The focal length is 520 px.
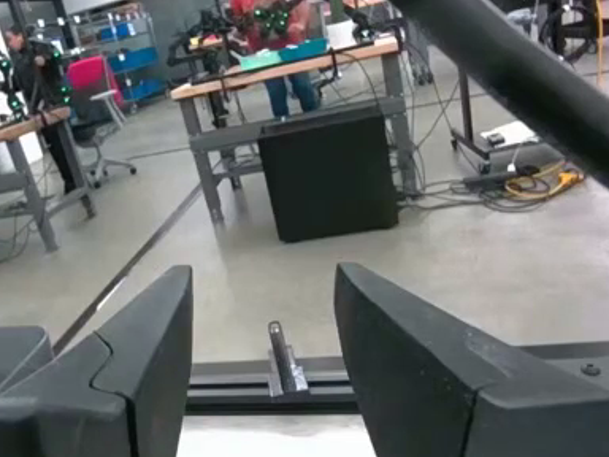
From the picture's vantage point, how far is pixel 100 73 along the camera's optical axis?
436.8 cm

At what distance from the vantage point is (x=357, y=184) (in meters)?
2.556

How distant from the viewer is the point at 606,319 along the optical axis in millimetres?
1745

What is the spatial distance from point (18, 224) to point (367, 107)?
274.9 cm

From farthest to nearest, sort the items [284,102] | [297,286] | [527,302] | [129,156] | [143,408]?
[129,156], [284,102], [297,286], [527,302], [143,408]

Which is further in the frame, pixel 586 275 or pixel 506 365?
pixel 586 275

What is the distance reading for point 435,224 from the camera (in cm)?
256.0

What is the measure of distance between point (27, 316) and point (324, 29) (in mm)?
2110

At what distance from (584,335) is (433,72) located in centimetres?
337.6

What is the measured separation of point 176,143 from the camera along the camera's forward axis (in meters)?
5.128

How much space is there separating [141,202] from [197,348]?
207.2 cm

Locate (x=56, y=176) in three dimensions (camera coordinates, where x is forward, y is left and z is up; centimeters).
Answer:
(396.2, 201.8, 41.6)

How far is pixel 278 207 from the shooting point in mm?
2632

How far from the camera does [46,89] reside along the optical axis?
11.651 ft

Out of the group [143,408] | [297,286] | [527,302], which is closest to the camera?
[143,408]

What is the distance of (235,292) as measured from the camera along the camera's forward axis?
2346 mm

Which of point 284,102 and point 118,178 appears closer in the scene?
point 284,102

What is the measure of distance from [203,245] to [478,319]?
1544mm

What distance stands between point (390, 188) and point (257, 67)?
36.97 inches

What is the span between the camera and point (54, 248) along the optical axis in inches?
127.06

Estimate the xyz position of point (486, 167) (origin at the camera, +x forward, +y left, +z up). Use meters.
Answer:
(2.928, -0.950, 0.330)

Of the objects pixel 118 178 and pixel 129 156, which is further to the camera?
pixel 129 156

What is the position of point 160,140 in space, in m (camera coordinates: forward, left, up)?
(5.279, 1.515, 0.926)
